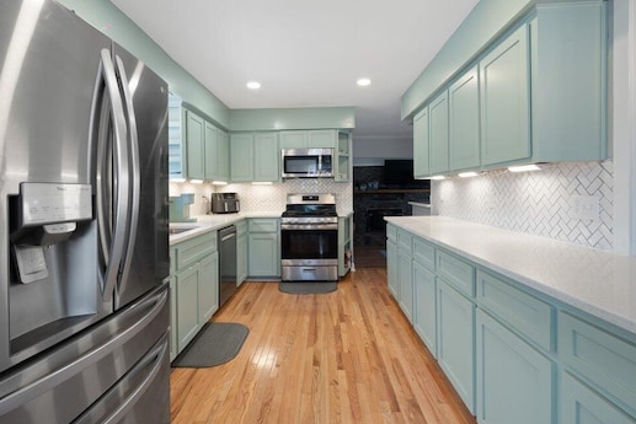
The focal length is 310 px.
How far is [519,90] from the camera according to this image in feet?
5.43

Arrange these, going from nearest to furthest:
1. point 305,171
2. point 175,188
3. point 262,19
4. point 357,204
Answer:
point 262,19, point 175,188, point 305,171, point 357,204

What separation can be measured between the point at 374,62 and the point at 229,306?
291cm

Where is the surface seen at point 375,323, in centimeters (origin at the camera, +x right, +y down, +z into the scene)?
(53, 102, 294)

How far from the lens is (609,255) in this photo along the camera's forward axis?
146 cm

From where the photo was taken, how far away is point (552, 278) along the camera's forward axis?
1122mm

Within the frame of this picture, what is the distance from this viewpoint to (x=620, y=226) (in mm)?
1457

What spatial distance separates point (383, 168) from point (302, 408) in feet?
21.2

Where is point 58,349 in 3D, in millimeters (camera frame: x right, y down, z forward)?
(-689, 362, 827)

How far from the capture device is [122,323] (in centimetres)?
106

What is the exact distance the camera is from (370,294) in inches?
148

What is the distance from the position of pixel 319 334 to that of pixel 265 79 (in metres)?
2.61

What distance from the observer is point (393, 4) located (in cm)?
193

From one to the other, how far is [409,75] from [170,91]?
2378 mm

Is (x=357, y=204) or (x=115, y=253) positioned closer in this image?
(x=115, y=253)

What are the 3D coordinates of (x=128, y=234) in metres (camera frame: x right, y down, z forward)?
(-0.61, 0.07, 0.99)

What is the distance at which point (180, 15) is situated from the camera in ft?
6.62

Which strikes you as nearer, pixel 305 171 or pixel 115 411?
pixel 115 411

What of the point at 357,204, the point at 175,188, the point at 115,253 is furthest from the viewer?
the point at 357,204

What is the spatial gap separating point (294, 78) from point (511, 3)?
82.9 inches

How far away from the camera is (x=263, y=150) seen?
450 centimetres

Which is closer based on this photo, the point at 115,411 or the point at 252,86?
the point at 115,411

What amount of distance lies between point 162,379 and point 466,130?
7.89 feet
